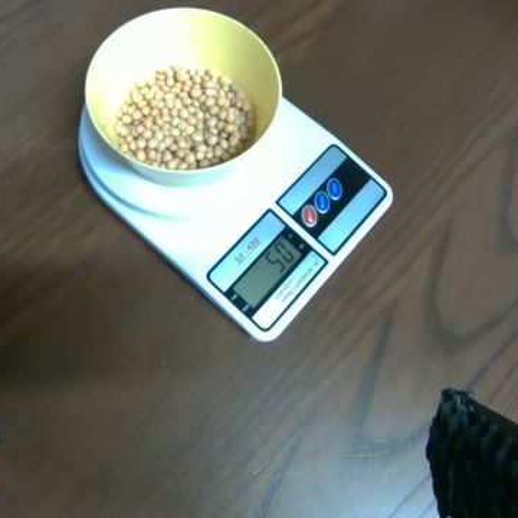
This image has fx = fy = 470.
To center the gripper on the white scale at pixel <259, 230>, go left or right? right
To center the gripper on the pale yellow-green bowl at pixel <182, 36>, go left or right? left
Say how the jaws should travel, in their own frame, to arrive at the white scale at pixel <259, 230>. right by 30 mm / down by 51 mm / forward by 226 mm
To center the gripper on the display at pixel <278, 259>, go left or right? right
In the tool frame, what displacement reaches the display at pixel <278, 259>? right by 42 mm / down by 67 mm / forward by 214 mm
